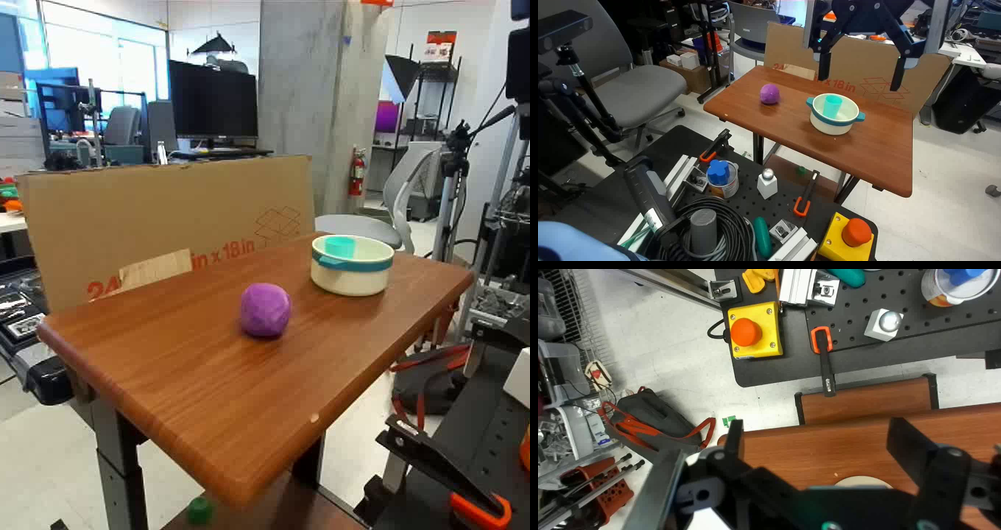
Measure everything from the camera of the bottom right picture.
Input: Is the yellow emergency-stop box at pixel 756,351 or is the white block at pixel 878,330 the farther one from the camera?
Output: The yellow emergency-stop box
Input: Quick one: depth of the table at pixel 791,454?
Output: 432 millimetres
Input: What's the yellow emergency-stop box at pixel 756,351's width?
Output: 75 millimetres
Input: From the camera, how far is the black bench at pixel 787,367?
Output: 458 millimetres
